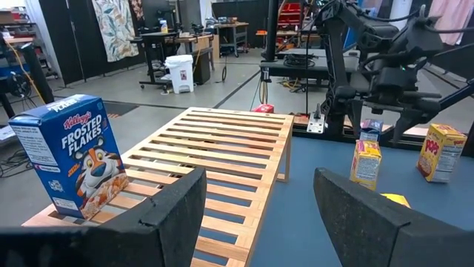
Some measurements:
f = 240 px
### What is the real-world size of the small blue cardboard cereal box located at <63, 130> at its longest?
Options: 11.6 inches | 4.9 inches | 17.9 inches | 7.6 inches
4.9 inches

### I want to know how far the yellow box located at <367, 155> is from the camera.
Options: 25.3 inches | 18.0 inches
18.0 inches

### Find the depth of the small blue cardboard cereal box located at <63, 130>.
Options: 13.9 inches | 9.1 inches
9.1 inches

